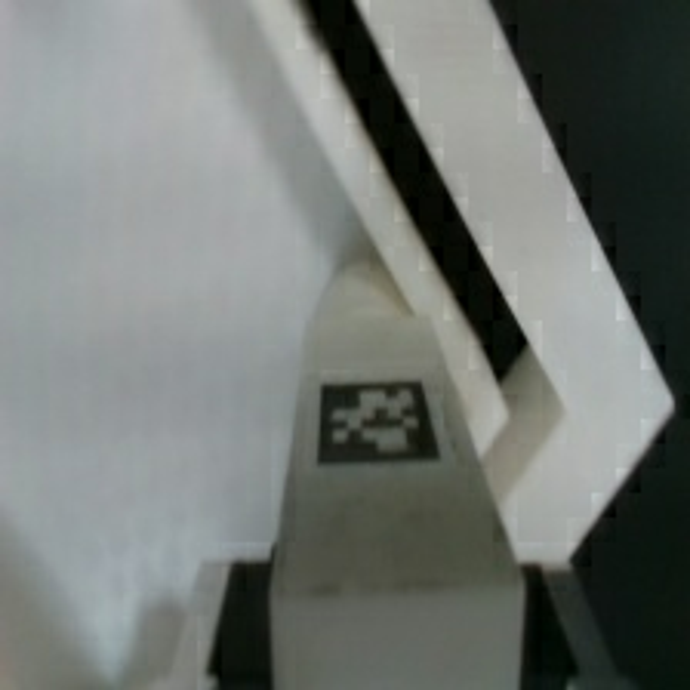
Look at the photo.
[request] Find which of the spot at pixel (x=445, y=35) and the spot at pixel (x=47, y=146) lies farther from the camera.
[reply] spot at pixel (x=47, y=146)
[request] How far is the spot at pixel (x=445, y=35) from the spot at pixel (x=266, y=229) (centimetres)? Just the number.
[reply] 6.1
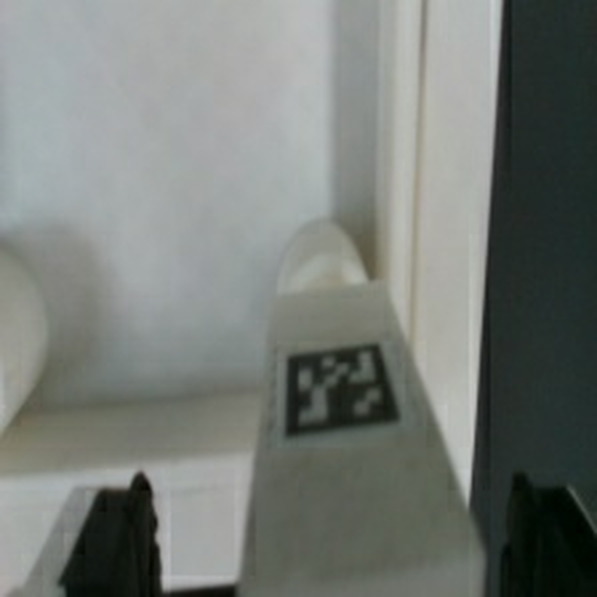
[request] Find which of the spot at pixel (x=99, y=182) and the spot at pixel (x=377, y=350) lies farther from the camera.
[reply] spot at pixel (x=99, y=182)
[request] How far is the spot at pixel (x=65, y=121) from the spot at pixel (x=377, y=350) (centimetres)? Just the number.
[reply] 11.7
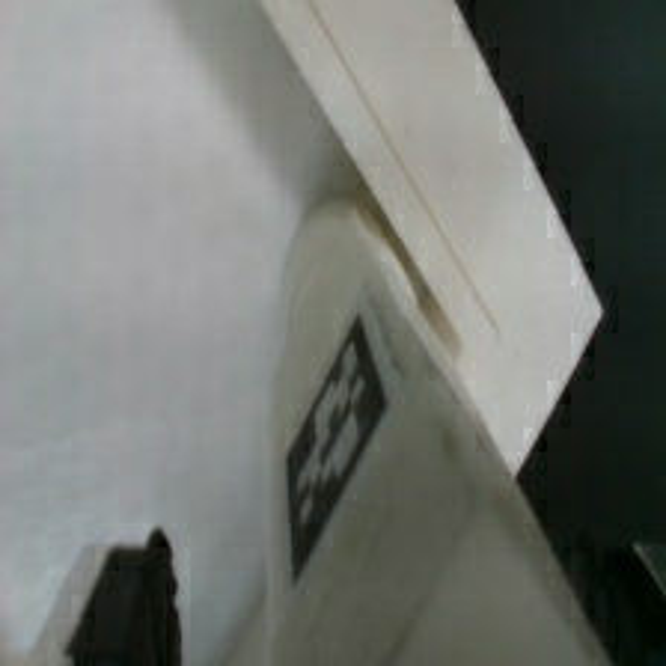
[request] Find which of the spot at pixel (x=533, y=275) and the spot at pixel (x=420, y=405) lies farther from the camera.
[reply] spot at pixel (x=533, y=275)
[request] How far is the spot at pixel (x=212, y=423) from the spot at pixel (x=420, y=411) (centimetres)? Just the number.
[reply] 9.2
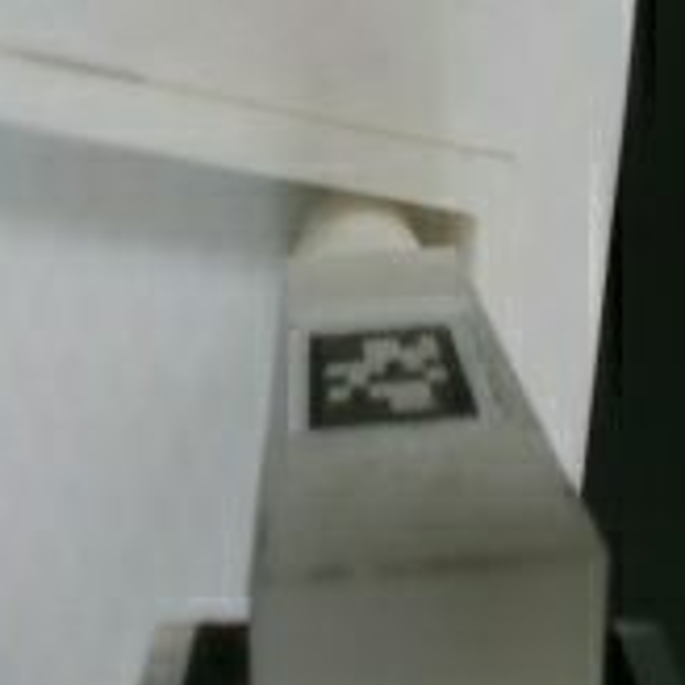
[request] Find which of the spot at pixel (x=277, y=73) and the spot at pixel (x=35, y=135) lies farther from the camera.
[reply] spot at pixel (x=35, y=135)
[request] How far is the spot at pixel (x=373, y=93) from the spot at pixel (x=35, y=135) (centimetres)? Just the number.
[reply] 7.6
